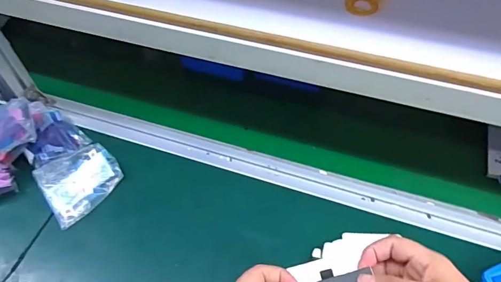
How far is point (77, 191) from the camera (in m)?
0.551
